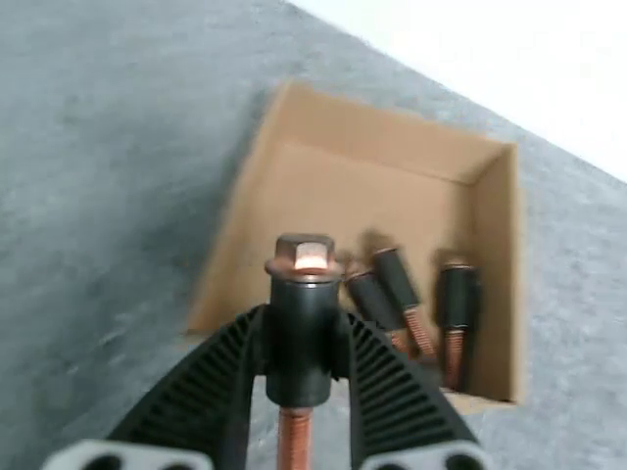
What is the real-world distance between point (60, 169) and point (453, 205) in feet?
0.82

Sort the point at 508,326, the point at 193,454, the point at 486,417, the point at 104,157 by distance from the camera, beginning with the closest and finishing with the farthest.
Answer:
the point at 193,454 → the point at 508,326 → the point at 486,417 → the point at 104,157

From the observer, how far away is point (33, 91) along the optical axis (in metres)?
0.29

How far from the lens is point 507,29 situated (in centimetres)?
30.1

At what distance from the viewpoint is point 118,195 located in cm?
26.8

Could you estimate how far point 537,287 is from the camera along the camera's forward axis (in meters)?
0.28

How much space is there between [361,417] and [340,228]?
19.8 cm

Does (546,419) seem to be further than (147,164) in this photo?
No

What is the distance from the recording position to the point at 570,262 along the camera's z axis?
0.978ft

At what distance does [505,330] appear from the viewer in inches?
8.71

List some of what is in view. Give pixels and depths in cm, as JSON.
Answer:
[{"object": "black cylindrical sleeve", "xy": [296, 295], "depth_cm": 10.9}, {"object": "copper-coloured bolt", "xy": [305, 257], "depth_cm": 10.9}]

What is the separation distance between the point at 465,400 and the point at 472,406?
0.059ft

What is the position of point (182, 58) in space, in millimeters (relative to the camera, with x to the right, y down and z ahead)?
(-105, -131, 328)

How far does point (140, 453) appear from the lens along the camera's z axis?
72 mm

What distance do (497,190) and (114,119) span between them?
0.25 metres

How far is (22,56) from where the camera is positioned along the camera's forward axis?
30.5 cm

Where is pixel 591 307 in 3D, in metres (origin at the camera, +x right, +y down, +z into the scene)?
(0.170, 0.046, 0.284)

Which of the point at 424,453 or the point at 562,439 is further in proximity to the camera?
the point at 562,439
